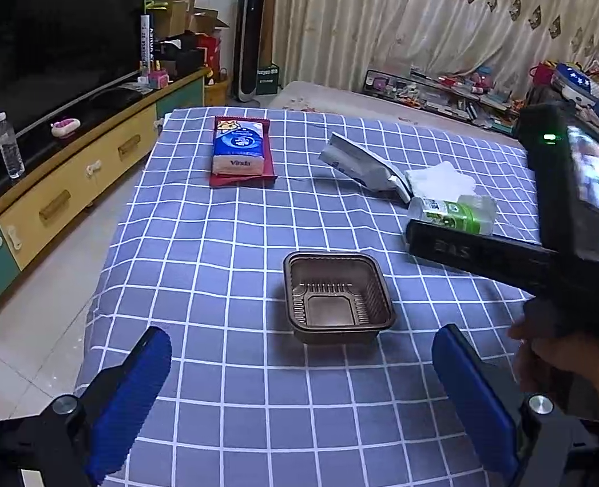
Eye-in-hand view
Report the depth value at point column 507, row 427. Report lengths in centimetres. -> Maybe 6.1 cm.
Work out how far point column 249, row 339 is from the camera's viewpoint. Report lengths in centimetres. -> 22.2 cm or so.
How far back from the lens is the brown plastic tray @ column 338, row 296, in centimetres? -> It's about 25.9 cm away.
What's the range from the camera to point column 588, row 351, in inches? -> It's about 5.3 in away.
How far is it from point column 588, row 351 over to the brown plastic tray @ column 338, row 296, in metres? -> They're about 0.178 m apart.
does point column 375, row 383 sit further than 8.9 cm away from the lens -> yes
